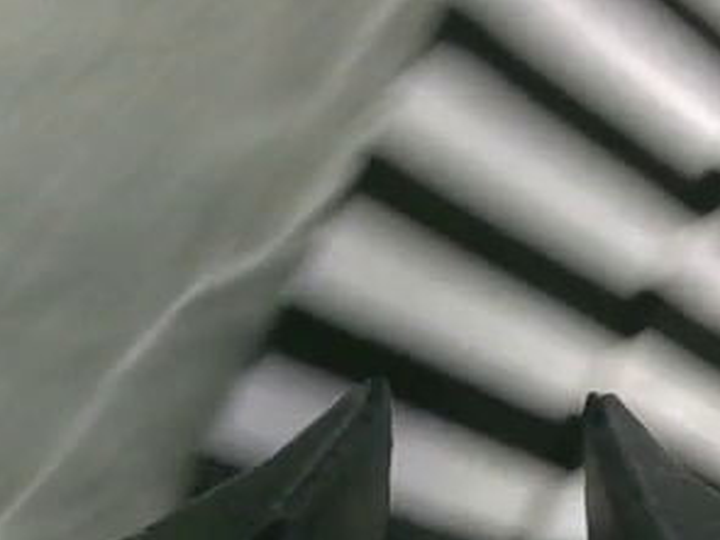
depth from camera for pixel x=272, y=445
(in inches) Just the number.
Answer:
8.9
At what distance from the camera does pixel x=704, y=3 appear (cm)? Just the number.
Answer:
24.6
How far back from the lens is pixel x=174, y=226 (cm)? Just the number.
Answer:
20.8
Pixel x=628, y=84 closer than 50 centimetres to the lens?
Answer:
yes
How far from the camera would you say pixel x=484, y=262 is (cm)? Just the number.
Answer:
23.7
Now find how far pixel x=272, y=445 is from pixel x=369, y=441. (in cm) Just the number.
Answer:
10.1
